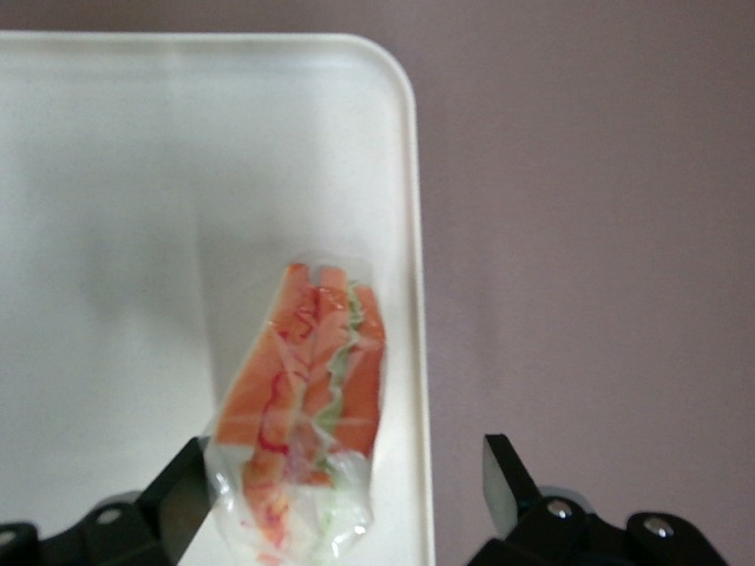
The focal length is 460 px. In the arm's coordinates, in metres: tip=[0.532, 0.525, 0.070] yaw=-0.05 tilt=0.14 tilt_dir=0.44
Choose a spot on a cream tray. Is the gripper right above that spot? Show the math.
Cream tray: pixel (142, 177)
Where the gripper would land: (354, 439)
Error right in the picture ≈ -0.093 m
Error up in the picture ≈ 0.102 m
Picture right, in the arm's axes = (cos(yaw), sin(yaw)) = (cos(-0.05), sin(-0.05)) = (0.999, -0.050)
Picture up, in the arm's axes = (-sin(yaw), cos(yaw)) = (0.050, 0.999)
Move = error right * picture right + error up * picture up = -0.093 * (0.999, -0.050) + 0.102 * (0.050, 0.999) = (-0.088, 0.107) m
Goal = tip + move = (0.532, 0.525) + (-0.088, 0.107) = (0.444, 0.632) m
Length of the move = sqrt((-0.088)^2 + 0.107^2) = 0.139 m
Lined up (within 0.02 m)? 0.139 >= 0.02, so no
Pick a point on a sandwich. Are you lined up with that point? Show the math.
Sandwich: pixel (309, 390)
Where the gripper would land: (354, 439)
Error right in the picture ≈ -0.014 m
Error up in the picture ≈ 0.019 m
Picture right, in the arm's axes = (cos(yaw), sin(yaw)) = (cos(-0.05), sin(-0.05)) = (0.999, -0.050)
Picture up, in the arm's axes = (-sin(yaw), cos(yaw)) = (0.050, 0.999)
Move = error right * picture right + error up * picture up = -0.014 * (0.999, -0.050) + 0.019 * (0.050, 0.999) = (-0.013, 0.020) m
Goal = tip + move = (0.532, 0.525) + (-0.013, 0.020) = (0.519, 0.545) m
Length of the move = sqrt((-0.013)^2 + 0.020^2) = 0.024 m
Lined up (within 0.02 m)? 0.024 >= 0.02, so no
